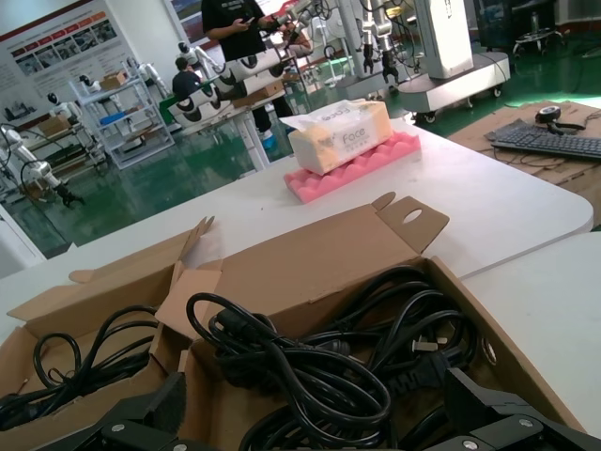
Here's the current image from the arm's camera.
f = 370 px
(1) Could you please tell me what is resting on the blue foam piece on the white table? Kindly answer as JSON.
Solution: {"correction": "The foam piece is pink, not blue.", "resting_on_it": "a pack of tissues"}
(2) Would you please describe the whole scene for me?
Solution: Two open cardboard boxes holding coiled black cables sit in the foreground, with a white table just beyond them carrying a tissue pack on pink foam. Behind it is a workshop-like room with a green floor, several robot arms, shelving and people. A black keyboard lies on another surface to the right.
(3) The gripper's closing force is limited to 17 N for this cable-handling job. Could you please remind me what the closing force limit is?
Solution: The closing force limit is 17 N.
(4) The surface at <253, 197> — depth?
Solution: 73.5 centimetres.
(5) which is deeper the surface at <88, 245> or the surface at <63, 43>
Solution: The surface at <63, 43>.
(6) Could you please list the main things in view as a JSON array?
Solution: ["cardboard boxes", "black cables", "white table", "tissue pack", "pink foam", "keyboard", "robot arms", "shelving", "people", "wall poster", "gripper fingers"]
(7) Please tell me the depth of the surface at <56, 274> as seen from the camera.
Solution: 78.1 centimetres.
